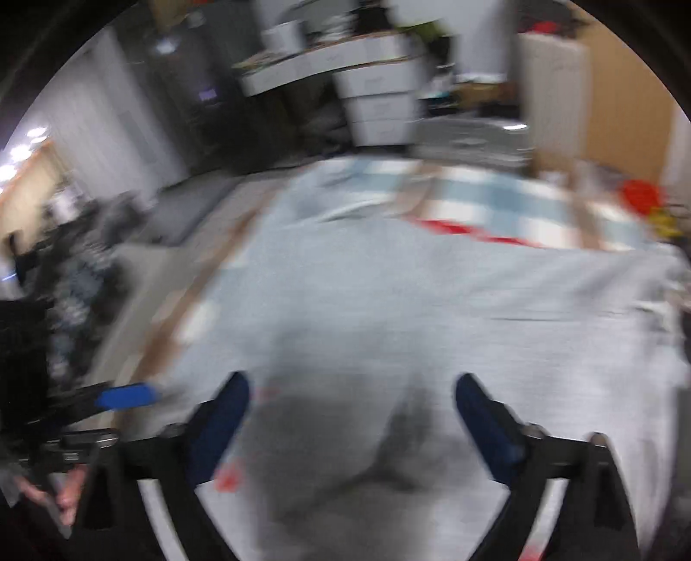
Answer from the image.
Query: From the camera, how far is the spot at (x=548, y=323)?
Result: 6.3 in
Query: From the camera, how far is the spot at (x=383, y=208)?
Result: 12.6 in
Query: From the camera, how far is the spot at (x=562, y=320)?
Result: 6.1 in
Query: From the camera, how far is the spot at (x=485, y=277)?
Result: 7.8 in
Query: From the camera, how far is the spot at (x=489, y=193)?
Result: 12.1 in
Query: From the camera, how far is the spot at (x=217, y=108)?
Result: 46.8 in
